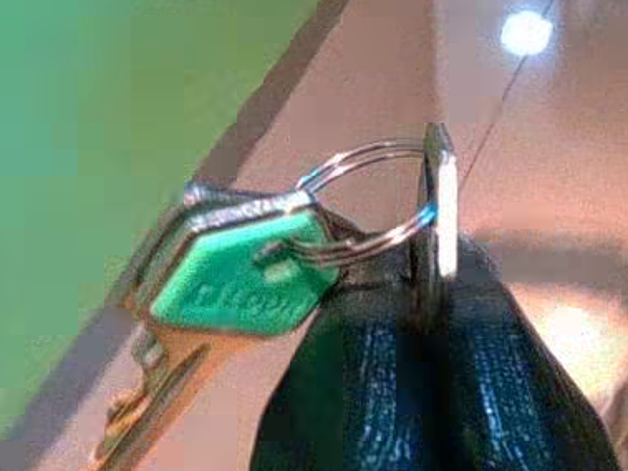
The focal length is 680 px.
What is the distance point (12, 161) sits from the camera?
0.284 meters

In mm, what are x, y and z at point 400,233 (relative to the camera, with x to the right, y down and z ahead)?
(11, 0, 86)

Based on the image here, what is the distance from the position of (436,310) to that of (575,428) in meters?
0.018

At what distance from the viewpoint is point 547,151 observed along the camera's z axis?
873 mm

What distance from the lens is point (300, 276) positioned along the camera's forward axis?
0.276 feet

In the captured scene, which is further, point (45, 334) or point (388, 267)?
point (45, 334)

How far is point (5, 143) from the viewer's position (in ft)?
0.913

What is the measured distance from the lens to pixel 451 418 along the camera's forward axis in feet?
0.206

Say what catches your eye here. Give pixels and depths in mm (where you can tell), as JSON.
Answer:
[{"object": "keys", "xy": [221, 320], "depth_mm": 85}, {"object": "ring", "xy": [370, 201]}]

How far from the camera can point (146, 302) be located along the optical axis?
81mm

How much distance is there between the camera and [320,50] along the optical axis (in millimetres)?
514

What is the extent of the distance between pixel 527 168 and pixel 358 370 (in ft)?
2.806

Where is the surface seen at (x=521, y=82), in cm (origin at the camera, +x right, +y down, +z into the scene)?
(29.0, -21.3, 92.4)

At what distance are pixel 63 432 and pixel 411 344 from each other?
0.362 metres

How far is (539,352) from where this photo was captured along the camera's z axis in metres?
0.069

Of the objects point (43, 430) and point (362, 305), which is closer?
point (362, 305)

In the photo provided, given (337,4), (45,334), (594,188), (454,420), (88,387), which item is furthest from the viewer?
(594,188)

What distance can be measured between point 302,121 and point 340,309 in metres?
0.460
